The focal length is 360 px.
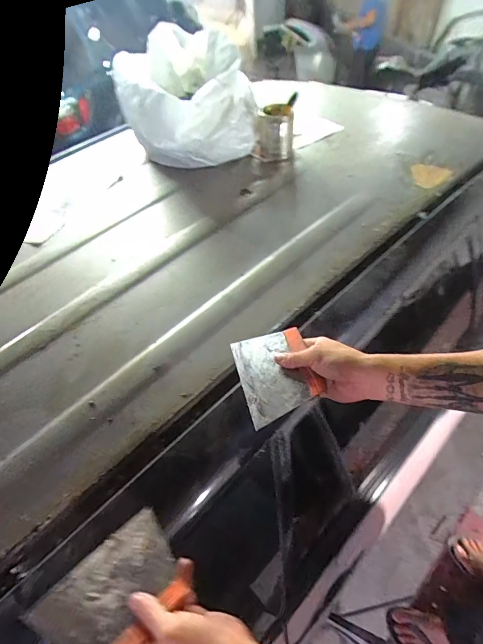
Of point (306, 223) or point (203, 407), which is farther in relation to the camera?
point (306, 223)

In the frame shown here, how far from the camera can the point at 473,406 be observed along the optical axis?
387 millimetres

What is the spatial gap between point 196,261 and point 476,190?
2.516ft

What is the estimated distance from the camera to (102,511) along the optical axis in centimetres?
49.7

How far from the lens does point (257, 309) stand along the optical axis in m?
0.678

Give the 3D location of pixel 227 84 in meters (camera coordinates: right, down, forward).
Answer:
(-0.032, -0.557, 0.840)

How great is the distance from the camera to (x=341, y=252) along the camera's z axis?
754 mm

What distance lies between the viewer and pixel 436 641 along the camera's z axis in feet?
2.997

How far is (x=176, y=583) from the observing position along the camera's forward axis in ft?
1.291

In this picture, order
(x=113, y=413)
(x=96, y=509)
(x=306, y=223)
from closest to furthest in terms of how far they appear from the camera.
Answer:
(x=96, y=509) → (x=113, y=413) → (x=306, y=223)

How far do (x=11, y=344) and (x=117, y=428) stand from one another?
27.4 centimetres

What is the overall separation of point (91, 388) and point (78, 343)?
96mm

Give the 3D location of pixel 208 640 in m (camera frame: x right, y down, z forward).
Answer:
(-0.031, 0.298, 0.335)

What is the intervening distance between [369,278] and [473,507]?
91.0cm

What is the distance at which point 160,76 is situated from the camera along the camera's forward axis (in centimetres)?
98.6

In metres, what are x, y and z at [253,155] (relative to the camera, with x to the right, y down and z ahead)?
(0.033, -0.450, 0.969)

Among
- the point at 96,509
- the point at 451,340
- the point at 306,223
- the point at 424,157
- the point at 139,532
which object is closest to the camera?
the point at 139,532

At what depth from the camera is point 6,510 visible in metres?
0.496

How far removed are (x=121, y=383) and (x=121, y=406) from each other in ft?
0.129

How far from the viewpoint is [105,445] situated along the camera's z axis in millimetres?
538

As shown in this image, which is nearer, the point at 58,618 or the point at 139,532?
the point at 58,618

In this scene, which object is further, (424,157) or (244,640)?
(424,157)

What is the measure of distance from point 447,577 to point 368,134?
52.44 inches
